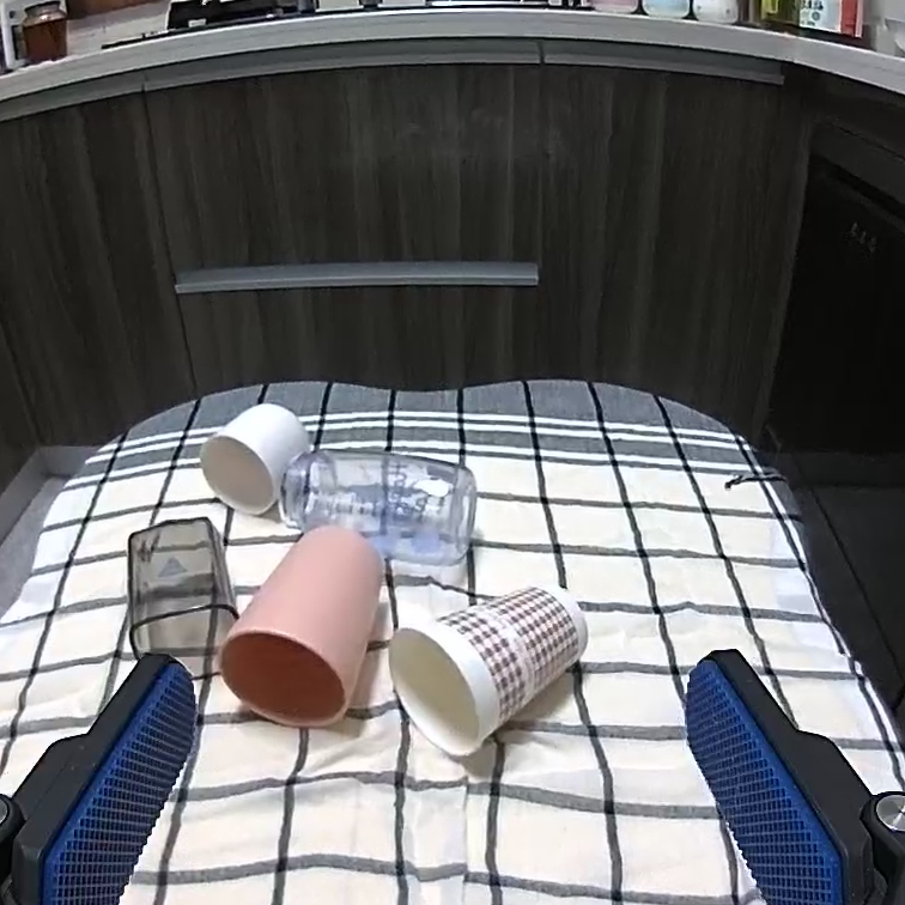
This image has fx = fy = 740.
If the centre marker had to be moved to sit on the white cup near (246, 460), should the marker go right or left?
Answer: left
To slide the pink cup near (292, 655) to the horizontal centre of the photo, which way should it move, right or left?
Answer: right
